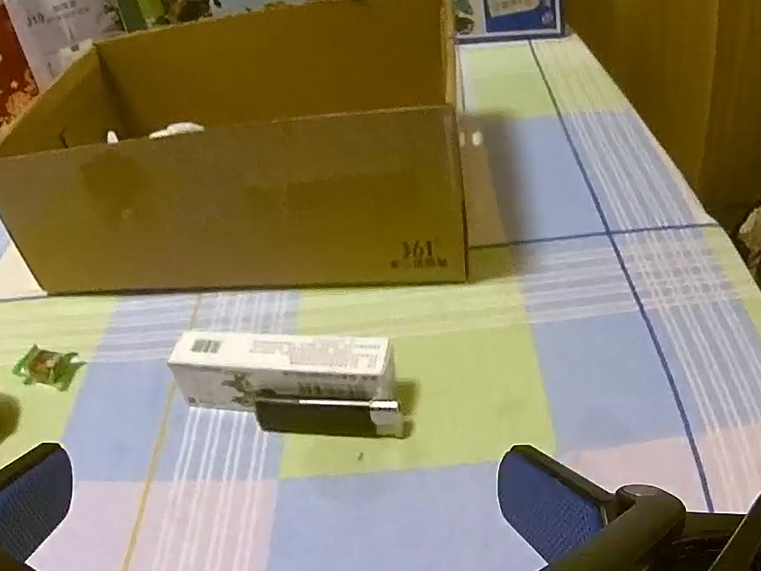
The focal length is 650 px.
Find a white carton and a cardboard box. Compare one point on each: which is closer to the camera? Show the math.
White carton: at (222, 368), depth ≈ 36.2 cm
Cardboard box: at (61, 6), depth ≈ 65.3 cm
Depths: 36.2 < 65.3
Answer: white carton
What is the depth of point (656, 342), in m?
0.34
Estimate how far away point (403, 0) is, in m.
0.49
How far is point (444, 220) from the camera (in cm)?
38.6
